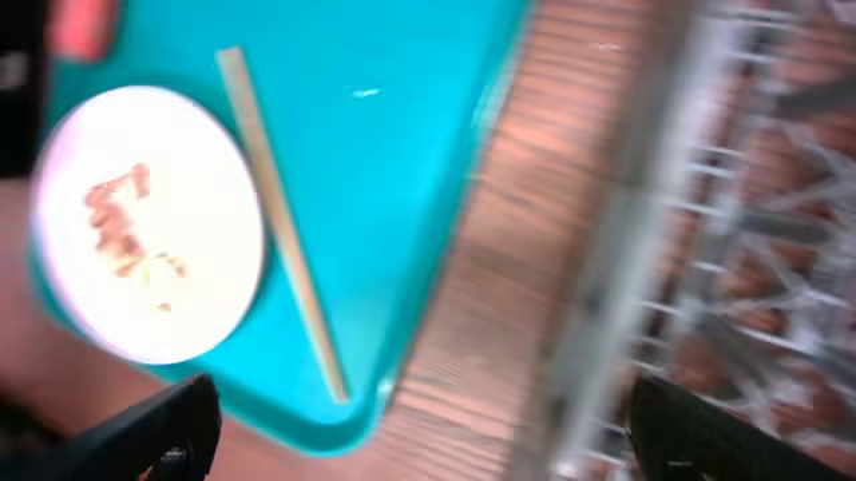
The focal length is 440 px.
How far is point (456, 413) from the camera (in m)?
0.271
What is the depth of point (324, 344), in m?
0.287
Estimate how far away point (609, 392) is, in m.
0.147
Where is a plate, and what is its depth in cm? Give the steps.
Pixel: (147, 219)
Edges: (104, 92), (192, 357)
Span in pixels = sqrt((192 - 104)^2 + (357 - 92)^2) = 279 px
Actual span: about 19.0 cm
Distance = focal length * actual span / span in pixels = 440 * 19.0 / 279 = 30.0 cm
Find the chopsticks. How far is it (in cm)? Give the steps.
Pixel: (280, 219)
Edges: (227, 48), (337, 404)
Span in pixels = sqrt((337 - 227)^2 + (404 - 48)^2) = 373 px
Actual span: about 24.4 cm
Distance = focal length * actual span / span in pixels = 440 * 24.4 / 373 = 28.8 cm
